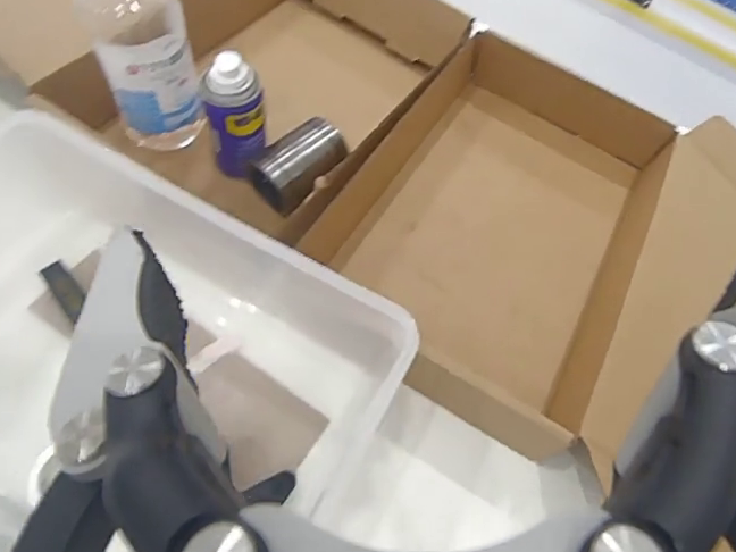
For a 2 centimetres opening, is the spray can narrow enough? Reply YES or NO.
NO
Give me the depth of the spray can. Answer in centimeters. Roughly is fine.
approx. 38 centimetres
